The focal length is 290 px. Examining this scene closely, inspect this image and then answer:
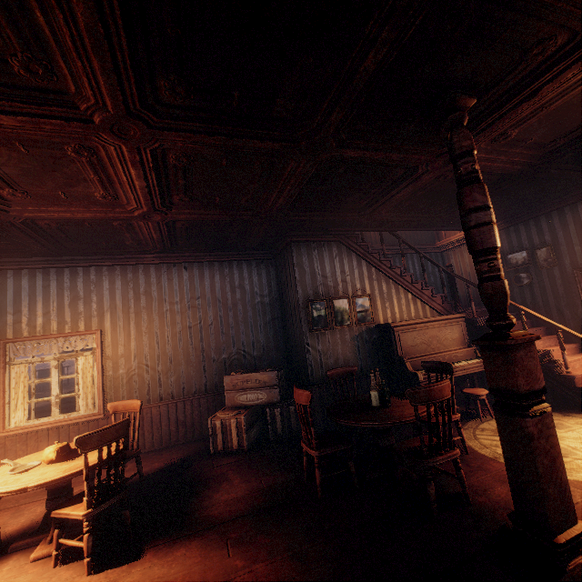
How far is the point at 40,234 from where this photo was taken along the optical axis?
15.1ft

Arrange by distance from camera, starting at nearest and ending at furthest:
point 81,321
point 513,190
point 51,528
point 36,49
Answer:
point 36,49 < point 51,528 < point 513,190 < point 81,321

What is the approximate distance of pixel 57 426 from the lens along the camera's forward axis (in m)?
5.29

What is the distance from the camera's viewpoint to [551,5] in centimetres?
204

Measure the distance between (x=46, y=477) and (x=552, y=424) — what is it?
463 centimetres

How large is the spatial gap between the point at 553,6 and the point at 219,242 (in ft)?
17.4

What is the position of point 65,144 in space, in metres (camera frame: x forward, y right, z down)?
(2.76, -2.14, -1.39)

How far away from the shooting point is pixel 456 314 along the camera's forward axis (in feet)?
21.0

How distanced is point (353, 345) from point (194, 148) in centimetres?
464

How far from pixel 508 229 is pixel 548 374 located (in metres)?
3.54

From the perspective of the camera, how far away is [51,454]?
328 cm

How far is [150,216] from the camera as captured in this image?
177 inches

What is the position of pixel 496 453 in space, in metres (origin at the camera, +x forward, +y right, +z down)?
(3.83, 2.71, 2.14)

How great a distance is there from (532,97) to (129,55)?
3.70 m

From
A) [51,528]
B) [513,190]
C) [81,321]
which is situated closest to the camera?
[51,528]

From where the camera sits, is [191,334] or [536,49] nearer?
[536,49]

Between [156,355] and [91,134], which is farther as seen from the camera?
[156,355]

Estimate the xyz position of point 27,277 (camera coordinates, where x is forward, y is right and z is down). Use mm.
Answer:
(5562, -5032, -252)

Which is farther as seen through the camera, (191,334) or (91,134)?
(191,334)

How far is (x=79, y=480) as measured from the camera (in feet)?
15.5

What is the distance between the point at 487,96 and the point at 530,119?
0.90 m

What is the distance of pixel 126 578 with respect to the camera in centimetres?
254

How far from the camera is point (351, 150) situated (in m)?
3.45
